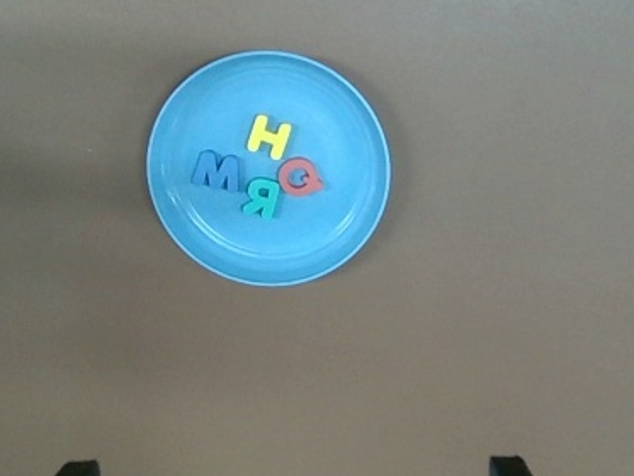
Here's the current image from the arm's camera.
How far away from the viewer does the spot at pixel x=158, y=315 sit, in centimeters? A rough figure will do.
61cm.

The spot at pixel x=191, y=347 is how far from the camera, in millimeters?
About 621mm.

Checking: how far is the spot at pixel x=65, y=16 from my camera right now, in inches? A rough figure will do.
About 21in.

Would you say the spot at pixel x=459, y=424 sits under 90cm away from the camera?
yes

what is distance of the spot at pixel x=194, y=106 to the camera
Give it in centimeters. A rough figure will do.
Its depth is about 53cm.

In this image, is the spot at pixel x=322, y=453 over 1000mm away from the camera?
no

